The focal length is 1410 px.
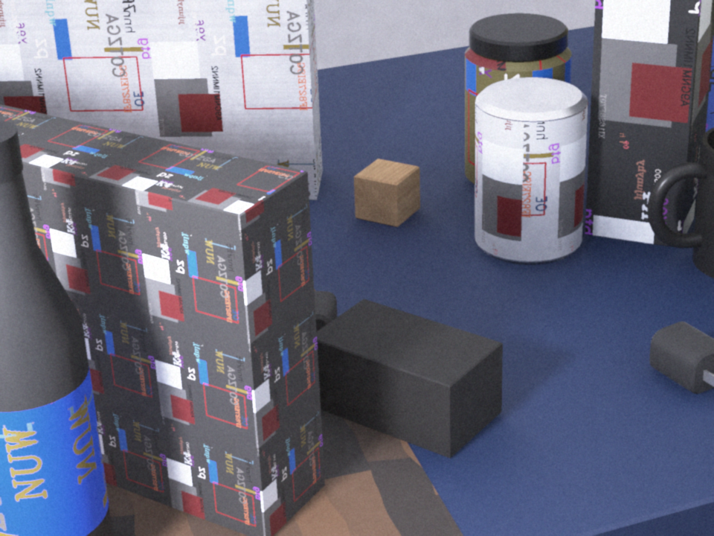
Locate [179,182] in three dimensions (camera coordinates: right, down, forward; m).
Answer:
(-0.082, -0.040, 0.651)

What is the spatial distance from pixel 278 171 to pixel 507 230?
12.54 inches

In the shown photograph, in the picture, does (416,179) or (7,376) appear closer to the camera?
(7,376)

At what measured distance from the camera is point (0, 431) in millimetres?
608

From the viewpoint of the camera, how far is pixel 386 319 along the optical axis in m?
0.80

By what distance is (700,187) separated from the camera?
3.026 feet

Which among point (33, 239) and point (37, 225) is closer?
point (33, 239)

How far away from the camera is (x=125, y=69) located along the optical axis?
1021 millimetres

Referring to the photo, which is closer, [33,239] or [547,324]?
[33,239]

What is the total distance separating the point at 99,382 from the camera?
717 millimetres

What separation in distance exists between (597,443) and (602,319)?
137 millimetres

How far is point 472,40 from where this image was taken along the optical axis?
3.349ft

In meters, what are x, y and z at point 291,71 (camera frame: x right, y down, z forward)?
(-0.047, -0.141, 1.014)

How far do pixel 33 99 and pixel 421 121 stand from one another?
0.33 metres

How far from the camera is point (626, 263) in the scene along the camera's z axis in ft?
3.12

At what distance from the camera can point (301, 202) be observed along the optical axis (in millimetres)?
659

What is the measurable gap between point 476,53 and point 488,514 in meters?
0.41
